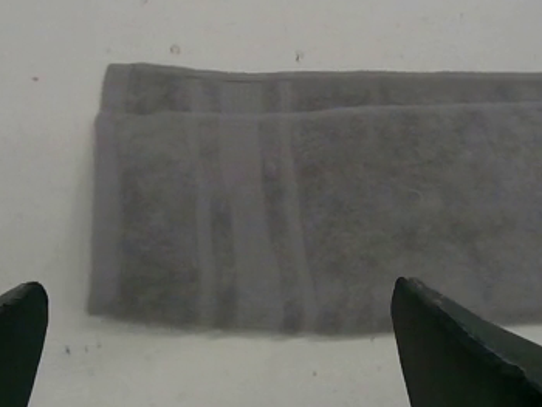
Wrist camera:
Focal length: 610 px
(1) The surface at 277,39 or the surface at 25,268: which one is farther away from the camera?
Solution: surface at 277,39
(2) From this vantage point, how far off is the surface at 521,311 (mm)? Roughly is fine. Digits only.
Solution: 414
(3) In this picture, how far from the camera is the surface at 236,338 (mm)? Roughly is fine. Digits only.
Solution: 373
(4) What's the range from the camera to the surface at 392,56 (mm)? Roughly is fine. Digits only.
Solution: 457
(5) please estimate depth for the surface at 536,31
I need it in mm. Roughly is fine. Digits only.
Solution: 490
(6) The surface at 517,64: more than 200 millimeters from the lens or not?
Solution: yes
